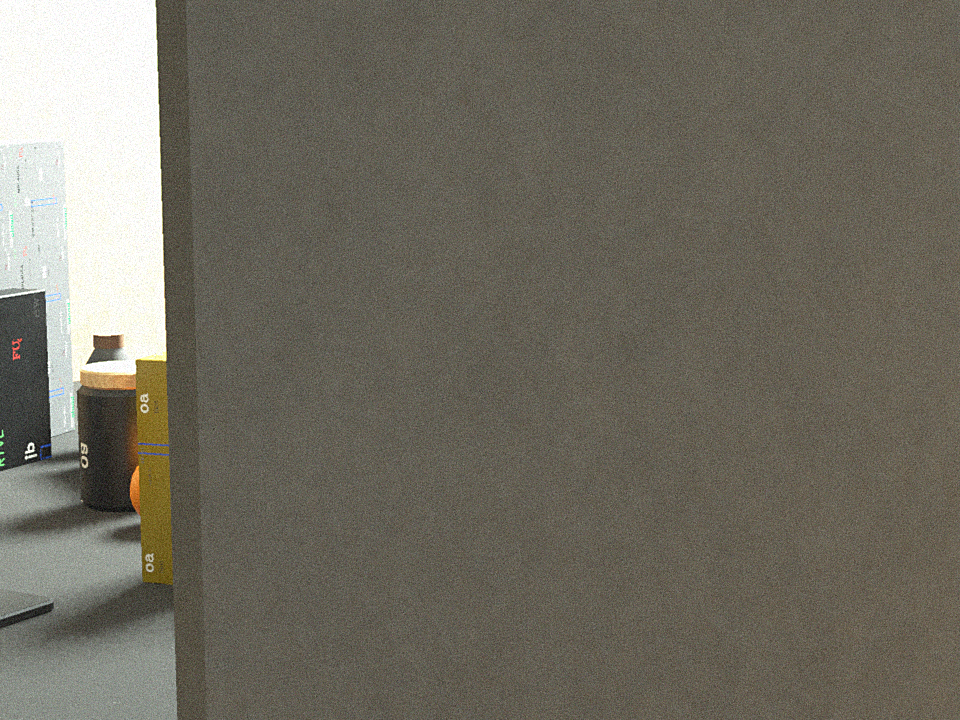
- Is pixel 896,149 at less than 340 centimetres from the camera? Reply YES or NO.
= YES.
- Please determine whether pixel 462,617 is closer to the camera than pixel 899,428. Reply YES or NO.
= YES.
- How far is pixel 899,428 from pixel 896,149? In centimetres, please.
= 20
- Okay, pixel 29,380 versus pixel 146,426: which one's closer to the camera?
= pixel 146,426
- Can you measure pixel 462,617 to pixel 473,673? In centimetres, please.
= 3
- In this picture, how far from the camera is pixel 473,673? In centimetres, please.
= 115
- Depth reading at pixel 6,333? In centimetres, please.
= 196
